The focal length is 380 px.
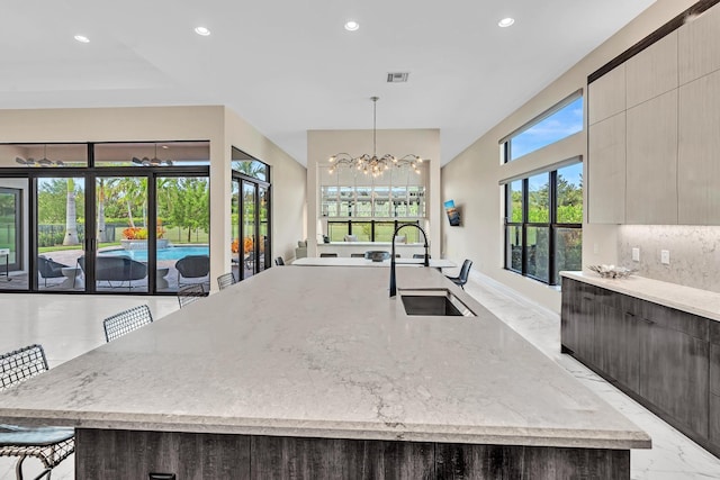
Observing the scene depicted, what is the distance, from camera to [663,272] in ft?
10.2

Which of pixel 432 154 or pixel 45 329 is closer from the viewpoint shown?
pixel 45 329

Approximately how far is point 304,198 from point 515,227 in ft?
26.9

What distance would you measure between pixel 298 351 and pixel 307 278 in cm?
161

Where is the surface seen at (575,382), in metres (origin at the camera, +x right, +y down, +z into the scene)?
(0.58, 0.38, 1.02)

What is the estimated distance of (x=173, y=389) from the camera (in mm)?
962

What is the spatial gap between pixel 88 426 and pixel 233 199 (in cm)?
654

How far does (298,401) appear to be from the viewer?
901mm

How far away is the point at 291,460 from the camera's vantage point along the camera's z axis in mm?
886

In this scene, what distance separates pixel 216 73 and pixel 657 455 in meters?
5.61

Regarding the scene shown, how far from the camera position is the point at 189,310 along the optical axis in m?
1.80

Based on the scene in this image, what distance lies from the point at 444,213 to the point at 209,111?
8.82 metres

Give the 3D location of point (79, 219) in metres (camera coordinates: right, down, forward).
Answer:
(-4.90, -0.35, 6.65)

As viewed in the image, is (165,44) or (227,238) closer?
(165,44)

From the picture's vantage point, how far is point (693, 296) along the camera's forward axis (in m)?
2.46

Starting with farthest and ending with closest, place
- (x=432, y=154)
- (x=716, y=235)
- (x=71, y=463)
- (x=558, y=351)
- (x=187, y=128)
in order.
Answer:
(x=432, y=154)
(x=187, y=128)
(x=558, y=351)
(x=716, y=235)
(x=71, y=463)

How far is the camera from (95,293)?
21.6 feet

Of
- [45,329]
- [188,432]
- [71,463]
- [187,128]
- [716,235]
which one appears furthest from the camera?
[187,128]

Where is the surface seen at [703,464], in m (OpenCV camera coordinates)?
(1.84, 1.20, 2.04)

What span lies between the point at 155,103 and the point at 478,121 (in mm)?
5665

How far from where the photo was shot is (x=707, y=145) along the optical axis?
245 centimetres

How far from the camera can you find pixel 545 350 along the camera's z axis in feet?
12.6

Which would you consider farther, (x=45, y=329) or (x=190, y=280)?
(x=190, y=280)
